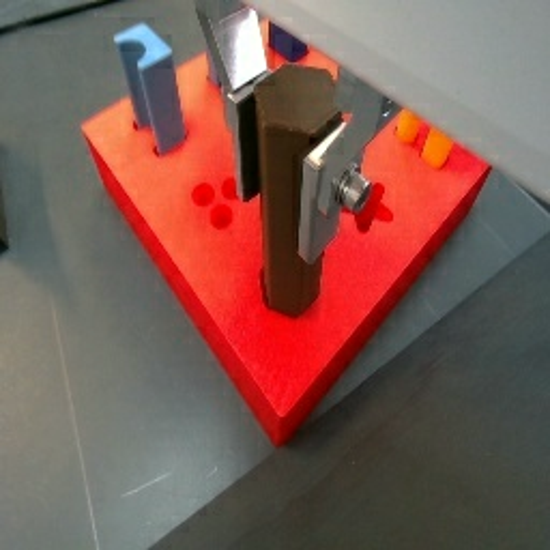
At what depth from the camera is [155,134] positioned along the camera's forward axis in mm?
234

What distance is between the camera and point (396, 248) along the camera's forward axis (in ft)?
0.680

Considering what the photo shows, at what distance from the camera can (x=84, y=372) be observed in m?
0.223

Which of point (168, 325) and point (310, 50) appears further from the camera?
point (310, 50)

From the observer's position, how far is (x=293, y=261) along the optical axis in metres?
0.160

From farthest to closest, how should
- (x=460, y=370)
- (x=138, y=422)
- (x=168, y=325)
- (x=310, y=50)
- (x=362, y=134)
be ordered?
(x=310, y=50) > (x=168, y=325) > (x=138, y=422) > (x=460, y=370) > (x=362, y=134)

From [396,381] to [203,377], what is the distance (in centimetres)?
12.2

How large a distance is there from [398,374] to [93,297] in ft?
0.714

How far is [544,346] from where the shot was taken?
168 millimetres

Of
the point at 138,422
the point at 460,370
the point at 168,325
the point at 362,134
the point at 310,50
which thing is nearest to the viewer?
the point at 362,134

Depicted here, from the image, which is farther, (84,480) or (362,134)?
(84,480)

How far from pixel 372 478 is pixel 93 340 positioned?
0.192 m

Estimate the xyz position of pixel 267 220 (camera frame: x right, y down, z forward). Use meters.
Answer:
(-0.001, -0.018, 0.150)

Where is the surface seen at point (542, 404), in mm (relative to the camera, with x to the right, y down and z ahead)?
(116, 41, 141)

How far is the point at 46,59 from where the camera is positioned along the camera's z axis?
1.289 feet

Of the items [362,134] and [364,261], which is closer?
[362,134]

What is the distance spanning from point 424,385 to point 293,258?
0.095m

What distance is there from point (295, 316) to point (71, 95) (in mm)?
332

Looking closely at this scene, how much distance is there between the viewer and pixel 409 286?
0.809 ft

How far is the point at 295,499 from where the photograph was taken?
0.159 meters

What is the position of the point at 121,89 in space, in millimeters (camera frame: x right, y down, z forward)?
(-163, -154, 367)

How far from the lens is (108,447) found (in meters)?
0.202

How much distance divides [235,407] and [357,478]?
87mm
